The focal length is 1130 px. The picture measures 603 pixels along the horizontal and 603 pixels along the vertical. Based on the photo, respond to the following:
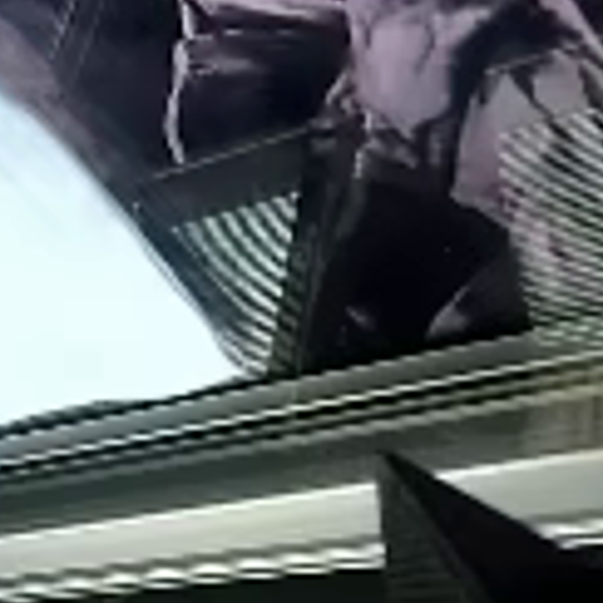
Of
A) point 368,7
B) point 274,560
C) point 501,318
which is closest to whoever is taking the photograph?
point 368,7

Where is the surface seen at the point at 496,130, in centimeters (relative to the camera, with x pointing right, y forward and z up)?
(3.8, 23.4, 3.4)

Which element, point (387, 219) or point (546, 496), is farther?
point (546, 496)

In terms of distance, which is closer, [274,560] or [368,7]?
[368,7]

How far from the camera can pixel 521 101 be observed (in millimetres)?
228

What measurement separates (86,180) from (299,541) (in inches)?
6.34

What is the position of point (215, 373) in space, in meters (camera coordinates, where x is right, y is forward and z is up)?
(-0.023, 0.306, -0.019)

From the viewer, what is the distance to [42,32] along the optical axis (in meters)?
0.221

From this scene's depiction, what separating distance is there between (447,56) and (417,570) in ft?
0.348

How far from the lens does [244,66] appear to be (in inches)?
8.85

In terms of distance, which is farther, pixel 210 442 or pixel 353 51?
pixel 210 442

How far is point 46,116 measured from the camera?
0.783ft

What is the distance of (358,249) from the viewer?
0.263 m

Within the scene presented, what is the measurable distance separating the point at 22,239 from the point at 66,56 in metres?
0.060

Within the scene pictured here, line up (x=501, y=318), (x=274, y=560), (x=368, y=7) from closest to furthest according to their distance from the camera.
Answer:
(x=368, y=7), (x=501, y=318), (x=274, y=560)

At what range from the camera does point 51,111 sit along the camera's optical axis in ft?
0.779

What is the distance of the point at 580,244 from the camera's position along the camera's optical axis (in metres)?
0.257

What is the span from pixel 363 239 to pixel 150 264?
5.2 centimetres

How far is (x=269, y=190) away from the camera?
0.251 meters

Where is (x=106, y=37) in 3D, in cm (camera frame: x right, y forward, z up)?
(-3.8, 22.1, 5.2)

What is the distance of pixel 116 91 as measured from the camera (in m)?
0.232
